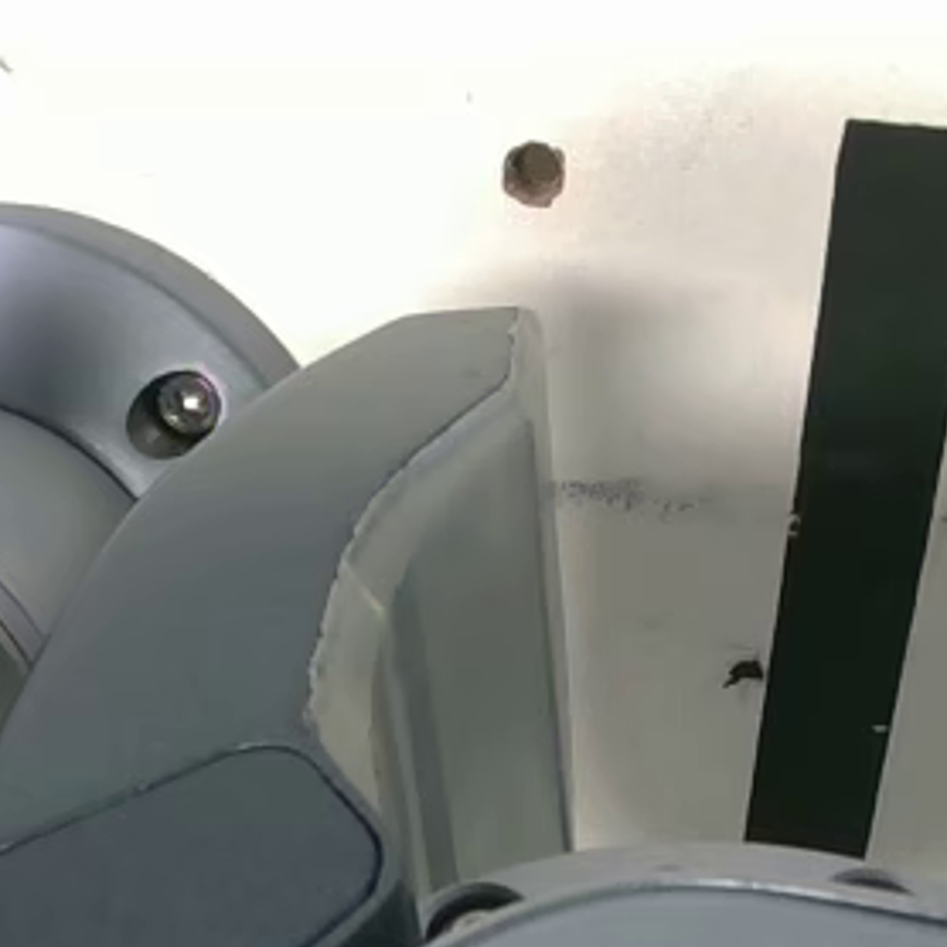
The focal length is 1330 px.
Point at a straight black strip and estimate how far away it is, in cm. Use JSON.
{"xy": [870, 478], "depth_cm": 19.1}
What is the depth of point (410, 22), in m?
0.177
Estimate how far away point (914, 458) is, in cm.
18.9
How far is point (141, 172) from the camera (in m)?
0.191
